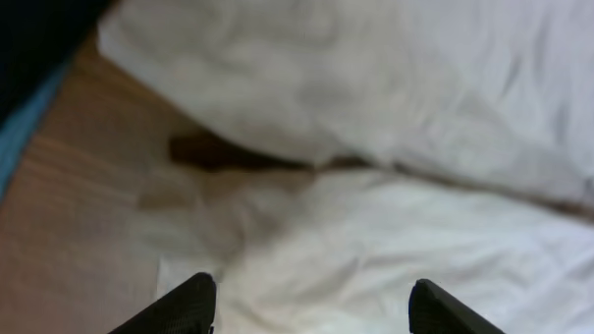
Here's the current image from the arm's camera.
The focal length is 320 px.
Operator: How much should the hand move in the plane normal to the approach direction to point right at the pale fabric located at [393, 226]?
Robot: right 5.1 centimetres and down 4.8 centimetres
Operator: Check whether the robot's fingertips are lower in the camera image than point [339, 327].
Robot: no
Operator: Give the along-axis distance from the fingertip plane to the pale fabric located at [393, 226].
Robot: 10.2 centimetres
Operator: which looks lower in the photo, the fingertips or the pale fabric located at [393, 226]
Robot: the fingertips
